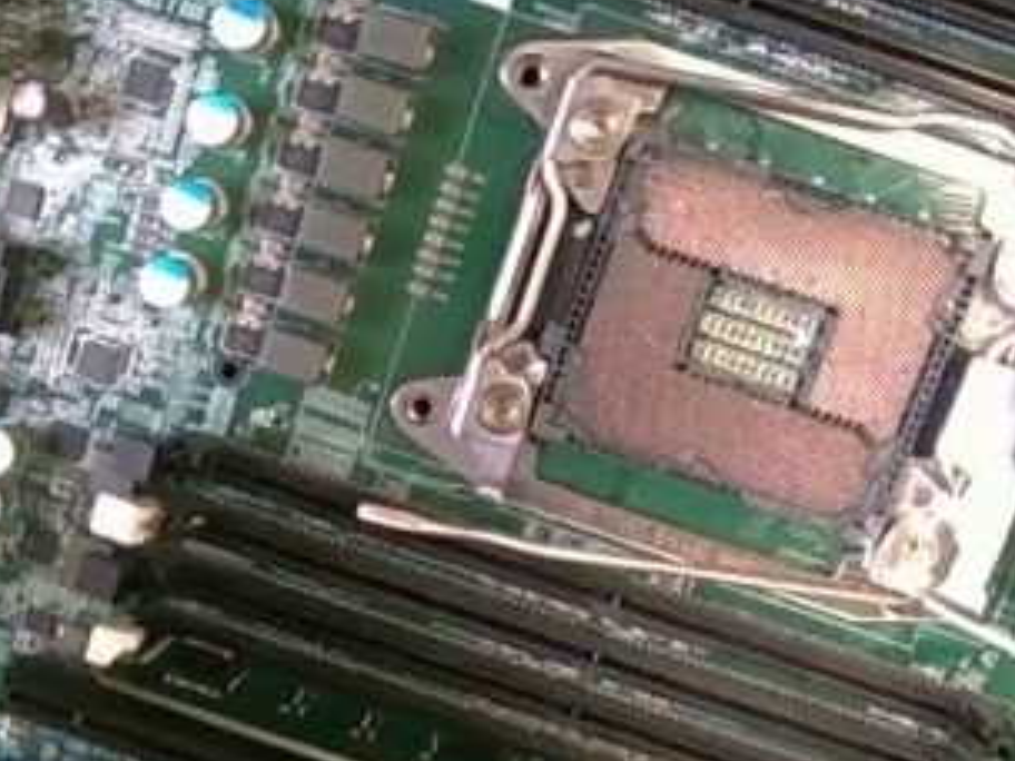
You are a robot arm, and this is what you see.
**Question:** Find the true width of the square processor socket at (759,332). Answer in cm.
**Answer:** 5.8 cm wide.

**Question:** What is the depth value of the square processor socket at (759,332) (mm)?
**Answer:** I'd say 210 mm.

